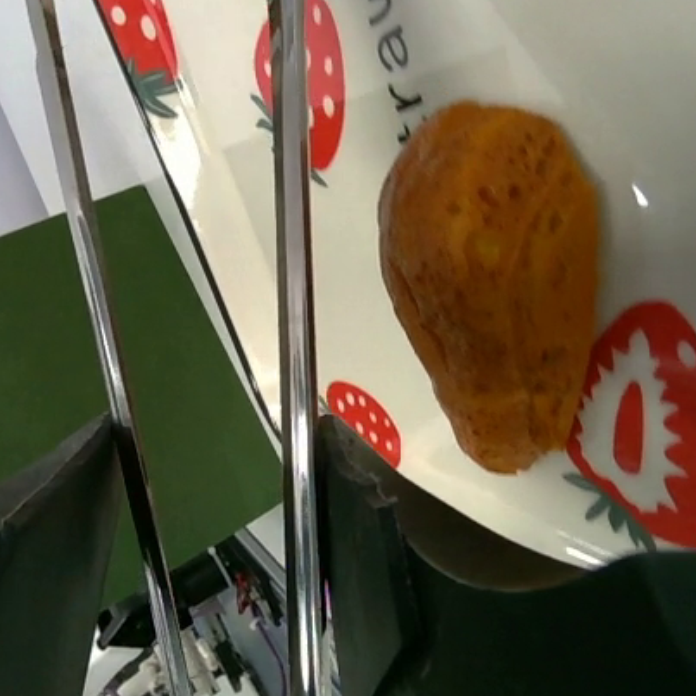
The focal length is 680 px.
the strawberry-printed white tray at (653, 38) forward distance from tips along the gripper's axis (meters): 0.022
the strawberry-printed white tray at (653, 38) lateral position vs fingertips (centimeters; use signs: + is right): 6.9
